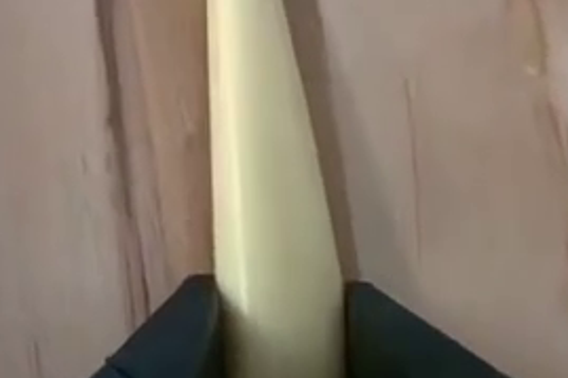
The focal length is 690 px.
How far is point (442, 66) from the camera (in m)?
0.111
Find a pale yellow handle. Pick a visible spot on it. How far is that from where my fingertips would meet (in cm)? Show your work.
Where the fingertips would meet: at (292, 320), depth ≈ 11.0 cm
Pale yellow handle: at (277, 269), depth ≈ 8.8 cm
Forward = object depth - fingertip depth = 8.8 - 11.0 = -2.2 cm
Right of the fingertips ≈ -0.4 cm
Down from the fingertips ≈ -1.0 cm
Total distance = √(forward² + right² + down²) = √((-2.2)² + (-0.4)² + (-1.0)²) = 2.4 cm
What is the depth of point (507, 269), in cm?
10.5
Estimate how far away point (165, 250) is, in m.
0.089
